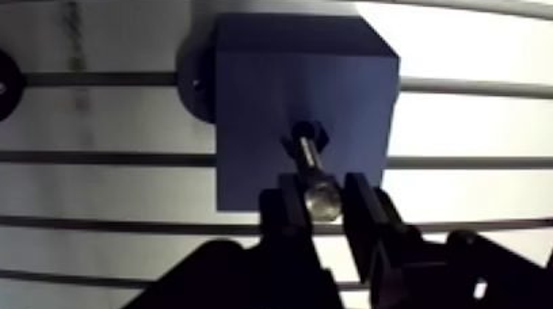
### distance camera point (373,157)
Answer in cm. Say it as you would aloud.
Twenty-two centimetres

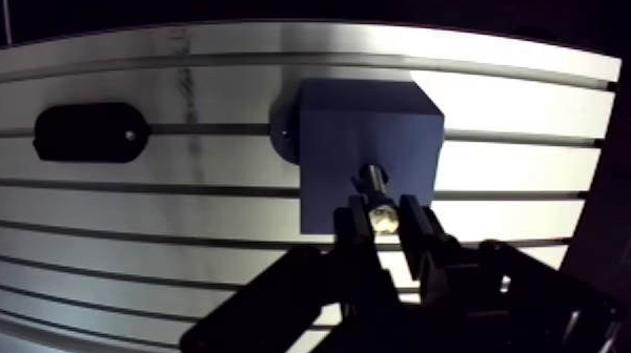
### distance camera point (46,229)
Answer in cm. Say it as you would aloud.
Thirty-three centimetres

